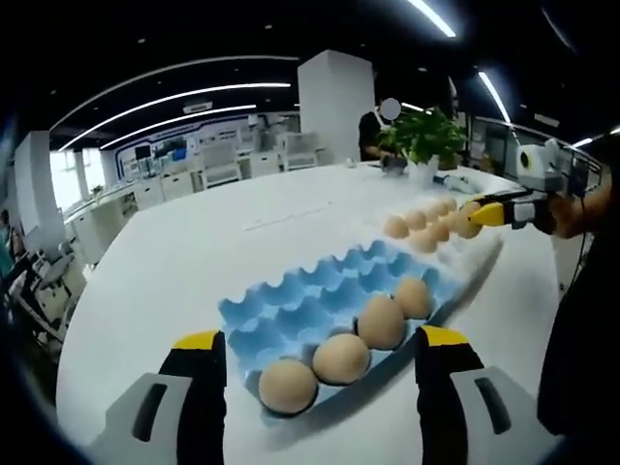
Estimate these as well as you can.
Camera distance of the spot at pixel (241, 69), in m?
Around 3.077 m.
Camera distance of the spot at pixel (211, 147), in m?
Around 2.035 m.
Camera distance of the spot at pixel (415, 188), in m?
Around 0.703 m.
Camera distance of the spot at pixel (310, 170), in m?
Around 1.082 m.
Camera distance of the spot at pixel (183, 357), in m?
Around 0.068 m.
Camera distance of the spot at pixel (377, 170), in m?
Around 1.037 m.
